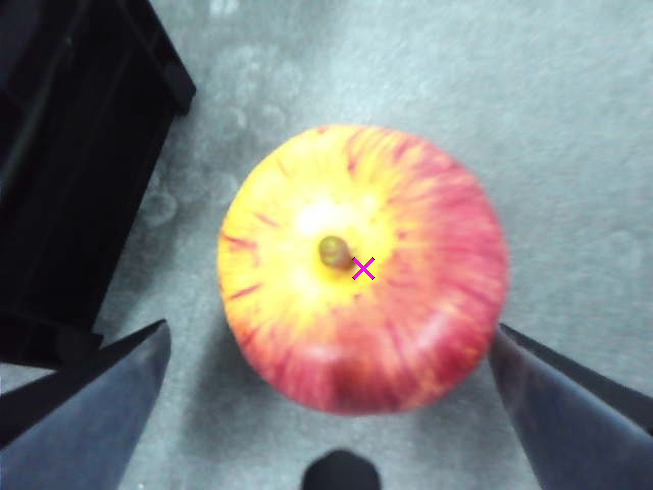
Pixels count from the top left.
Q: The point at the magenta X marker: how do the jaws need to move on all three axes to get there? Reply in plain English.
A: Roughly 0.6 cm to the right, 3.2 cm up and 2.5 cm back.
